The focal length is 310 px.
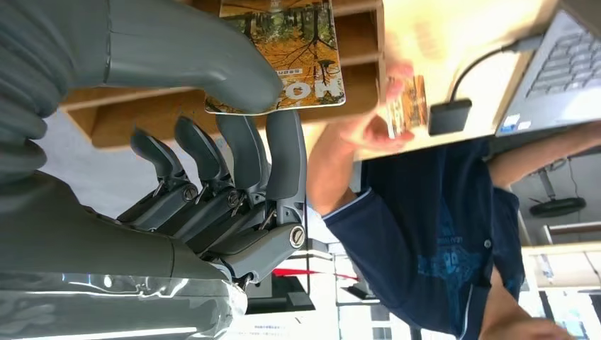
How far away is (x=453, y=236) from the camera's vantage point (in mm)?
586

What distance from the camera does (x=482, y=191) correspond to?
0.608 m

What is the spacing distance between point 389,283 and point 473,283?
6.36 inches

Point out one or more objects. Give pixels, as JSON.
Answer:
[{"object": "autumn-forest card", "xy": [290, 49]}]

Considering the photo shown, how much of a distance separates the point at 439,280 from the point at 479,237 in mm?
117

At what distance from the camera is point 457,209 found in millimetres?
600

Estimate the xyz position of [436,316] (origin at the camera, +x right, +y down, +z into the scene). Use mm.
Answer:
(252, 263, 557)

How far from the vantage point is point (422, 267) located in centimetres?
56.5

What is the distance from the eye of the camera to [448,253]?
575 mm

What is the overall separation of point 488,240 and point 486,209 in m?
0.061

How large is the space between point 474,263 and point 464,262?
0.063 feet

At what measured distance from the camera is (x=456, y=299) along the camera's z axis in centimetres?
56.1

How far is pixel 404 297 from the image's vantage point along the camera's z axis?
55.5cm

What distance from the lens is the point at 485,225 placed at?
0.590 metres

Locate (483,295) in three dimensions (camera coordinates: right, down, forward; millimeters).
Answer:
(340, 225, 558)
